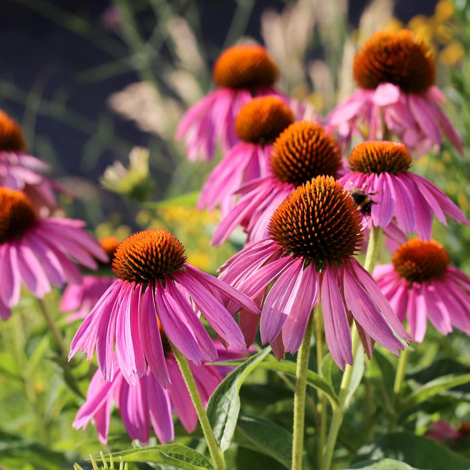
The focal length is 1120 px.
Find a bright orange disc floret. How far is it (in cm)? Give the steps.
Pixel: (318, 222)
Endpoints: (271, 216), (361, 228)
Span in the image = sqrt((361 - 271)^2 + (228 - 216)^2) = 91 px
Physical span: about 3.3 cm
Depth = focal length * physical span / span in the image = 1120 * 3.3 / 91 = 40.6 cm
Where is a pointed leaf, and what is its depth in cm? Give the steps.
Pixel: (230, 399)
Endpoints: (219, 447), (267, 346)
Span in the image = sqrt((267 - 219)^2 + (447 - 346)^2) = 112 px
Physical span: about 4.3 cm
Depth = focal length * physical span / span in the image = 1120 * 4.3 / 112 = 43.0 cm
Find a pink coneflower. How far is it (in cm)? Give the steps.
Pixel: (315, 275)
Endpoints: (280, 205), (352, 360)
Span in the image = sqrt((352 - 280)^2 + (360 - 205)^2) = 171 px
Physical span: about 6.2 cm
Depth = focal length * physical span / span in the image = 1120 * 6.2 / 171 = 40.6 cm
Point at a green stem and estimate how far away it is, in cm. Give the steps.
Pixel: (320, 394)
Endpoints: (318, 303), (321, 459)
Span in the image = sqrt((321 - 318)^2 + (459 - 303)^2) = 156 px
Physical span: about 6.7 cm
Depth = focal length * physical span / span in the image = 1120 * 6.7 / 156 = 48.1 cm
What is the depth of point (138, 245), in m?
0.413
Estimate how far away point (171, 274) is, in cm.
41.6
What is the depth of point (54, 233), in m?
0.582
